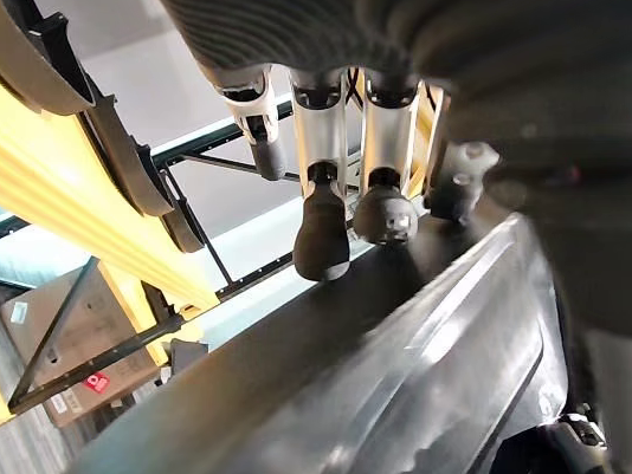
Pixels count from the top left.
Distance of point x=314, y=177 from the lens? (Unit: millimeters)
128mm
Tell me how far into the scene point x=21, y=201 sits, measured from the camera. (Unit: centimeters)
34.5cm
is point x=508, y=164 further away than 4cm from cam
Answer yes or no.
yes
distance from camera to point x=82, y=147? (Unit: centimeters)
47.7cm
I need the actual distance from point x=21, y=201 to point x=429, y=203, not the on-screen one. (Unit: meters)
0.374m
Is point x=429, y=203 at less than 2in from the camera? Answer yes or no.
no
